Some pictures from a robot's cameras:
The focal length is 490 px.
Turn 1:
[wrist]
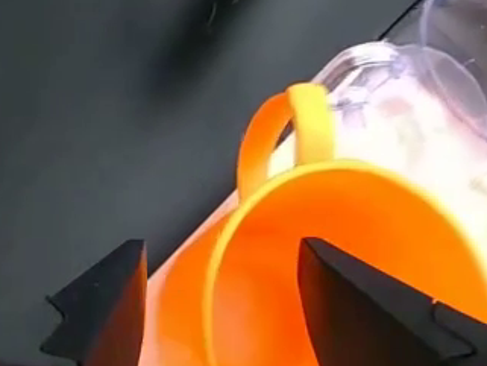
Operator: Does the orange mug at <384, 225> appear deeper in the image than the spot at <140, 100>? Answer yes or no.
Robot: no
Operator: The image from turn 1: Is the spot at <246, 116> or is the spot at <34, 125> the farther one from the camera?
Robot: the spot at <246, 116>
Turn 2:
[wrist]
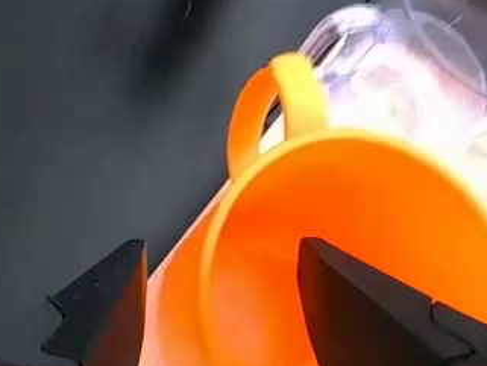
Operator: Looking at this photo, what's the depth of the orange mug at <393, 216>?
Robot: 0.156 meters
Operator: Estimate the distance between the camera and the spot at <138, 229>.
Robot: 0.339 meters
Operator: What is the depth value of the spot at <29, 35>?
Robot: 0.354 meters
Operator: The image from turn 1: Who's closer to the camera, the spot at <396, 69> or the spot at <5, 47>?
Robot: the spot at <396, 69>
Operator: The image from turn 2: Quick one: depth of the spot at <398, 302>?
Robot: 0.077 meters
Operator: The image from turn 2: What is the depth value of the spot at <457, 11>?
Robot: 0.197 meters
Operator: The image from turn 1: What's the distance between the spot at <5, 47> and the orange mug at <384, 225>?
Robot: 0.312 meters
